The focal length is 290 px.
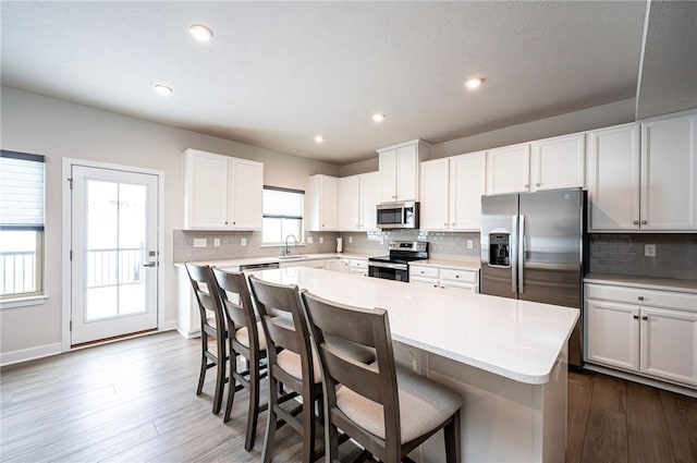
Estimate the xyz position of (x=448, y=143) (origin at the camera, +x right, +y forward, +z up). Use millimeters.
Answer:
(1496, 4367, 1325)

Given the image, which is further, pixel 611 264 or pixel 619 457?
pixel 611 264

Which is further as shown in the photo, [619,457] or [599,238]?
[599,238]

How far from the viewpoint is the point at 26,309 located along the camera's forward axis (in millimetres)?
2924

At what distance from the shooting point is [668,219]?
2.54 m

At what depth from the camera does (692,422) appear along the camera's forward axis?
2.03 m

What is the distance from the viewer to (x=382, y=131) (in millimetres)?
3963

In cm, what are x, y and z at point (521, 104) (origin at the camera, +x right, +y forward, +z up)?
(181, 305, 134)

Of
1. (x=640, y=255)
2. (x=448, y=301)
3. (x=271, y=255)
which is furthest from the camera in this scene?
(x=271, y=255)

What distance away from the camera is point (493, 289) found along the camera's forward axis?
319 centimetres

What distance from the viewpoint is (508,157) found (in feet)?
11.2

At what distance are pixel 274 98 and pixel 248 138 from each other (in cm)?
149

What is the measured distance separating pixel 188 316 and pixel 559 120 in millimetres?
4963

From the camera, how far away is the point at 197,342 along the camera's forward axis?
3459mm

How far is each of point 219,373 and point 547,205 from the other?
3.22 m

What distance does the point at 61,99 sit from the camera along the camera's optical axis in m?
3.06

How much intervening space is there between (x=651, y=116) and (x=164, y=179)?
5.21m

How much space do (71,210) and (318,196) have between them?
332 cm

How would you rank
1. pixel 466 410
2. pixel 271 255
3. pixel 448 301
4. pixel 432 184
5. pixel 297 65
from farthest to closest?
pixel 271 255 > pixel 432 184 > pixel 297 65 > pixel 448 301 > pixel 466 410

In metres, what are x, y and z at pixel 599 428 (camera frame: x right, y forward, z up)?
(1.71, 1.98, -1.34)

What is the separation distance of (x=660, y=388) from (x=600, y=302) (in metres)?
0.77

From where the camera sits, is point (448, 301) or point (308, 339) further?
point (448, 301)

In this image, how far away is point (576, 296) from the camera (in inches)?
106
